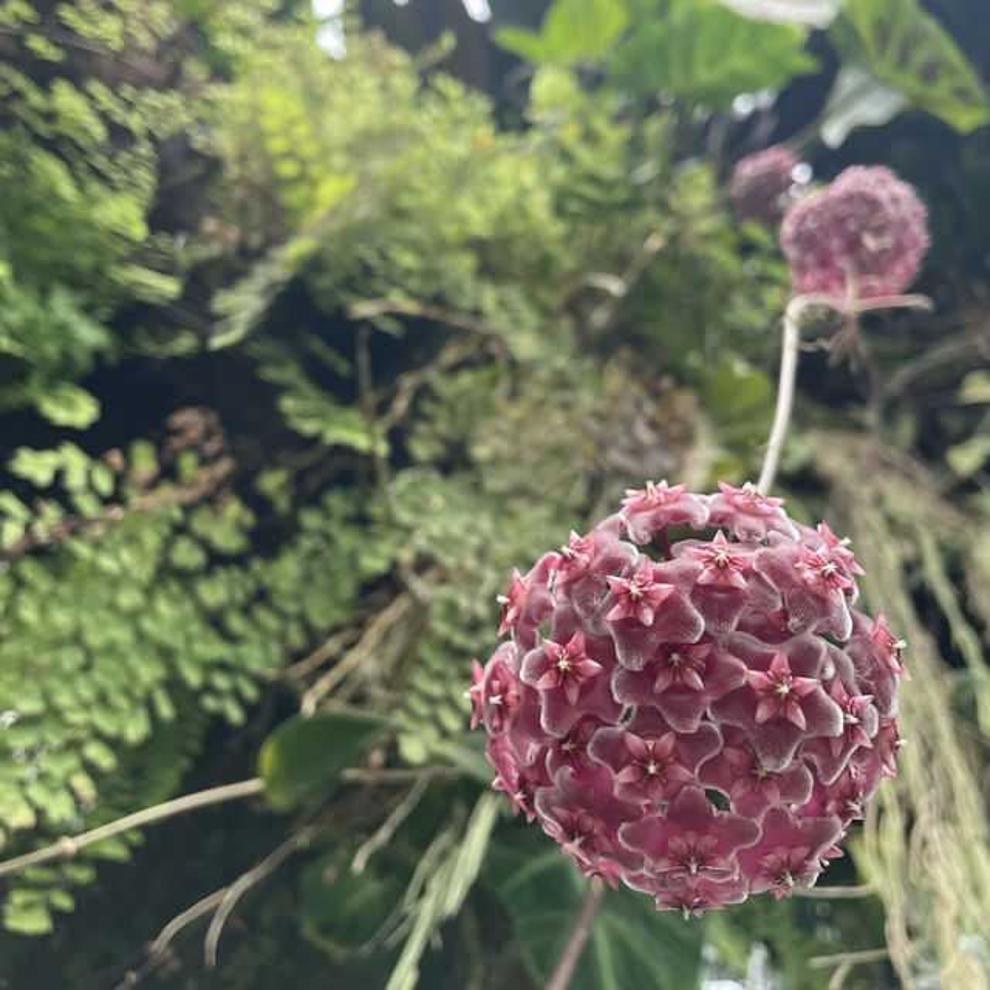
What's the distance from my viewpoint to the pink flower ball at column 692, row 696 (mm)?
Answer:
160 millimeters
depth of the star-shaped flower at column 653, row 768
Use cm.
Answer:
16.0 centimeters
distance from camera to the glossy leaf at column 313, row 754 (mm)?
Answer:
252 millimeters
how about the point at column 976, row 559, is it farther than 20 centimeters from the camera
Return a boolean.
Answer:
true
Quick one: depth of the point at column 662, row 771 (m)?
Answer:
0.162 meters
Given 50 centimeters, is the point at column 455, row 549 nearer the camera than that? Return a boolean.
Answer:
true
